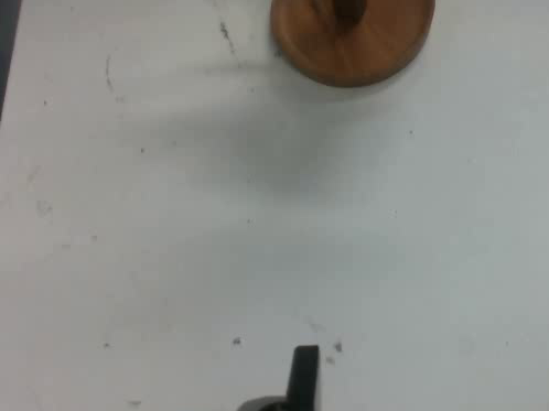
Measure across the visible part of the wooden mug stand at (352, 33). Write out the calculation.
True size ≈ 13.7 cm
Edges: (273, 33), (427, 33)
Size in the image = 427 − 273 = 154 px
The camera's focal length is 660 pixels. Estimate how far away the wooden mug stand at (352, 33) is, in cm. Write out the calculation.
Distance from the camera = focal length × true size / size in the image = 660 × 13.7 / 154 = 58.7 cm
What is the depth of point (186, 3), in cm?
65.6
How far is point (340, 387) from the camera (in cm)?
50.2
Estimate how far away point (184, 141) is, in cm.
60.1
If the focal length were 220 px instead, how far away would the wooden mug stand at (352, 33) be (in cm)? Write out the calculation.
Distance from the camera = focal length × true size / size in the image = 220 × 13.7 / 154 = 19.6 cm
